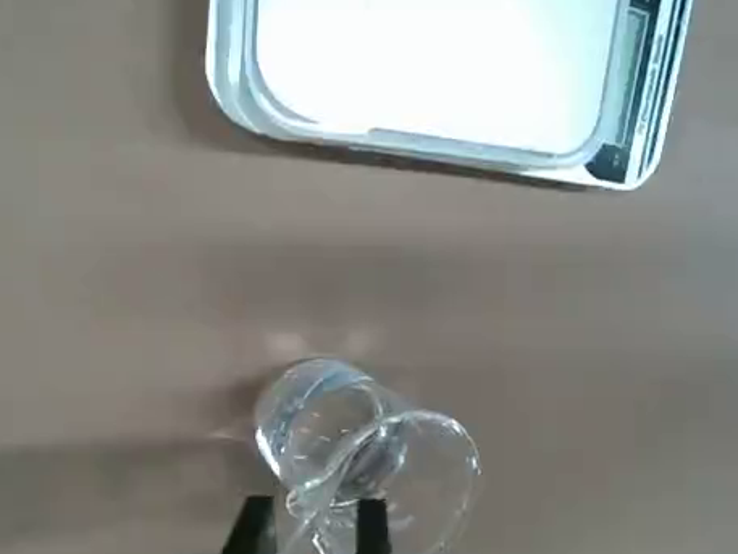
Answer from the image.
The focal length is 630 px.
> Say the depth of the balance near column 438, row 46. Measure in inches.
Looks like 8.3 in.
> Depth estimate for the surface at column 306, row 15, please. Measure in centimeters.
Maybe 19.1 cm.
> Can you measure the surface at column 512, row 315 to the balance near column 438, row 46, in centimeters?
Just about 12.8 cm.
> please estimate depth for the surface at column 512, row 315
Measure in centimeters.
About 28.8 cm from the camera.
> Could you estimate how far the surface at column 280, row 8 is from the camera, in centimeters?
Around 18.7 cm.
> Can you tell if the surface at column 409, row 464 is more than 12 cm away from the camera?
Yep
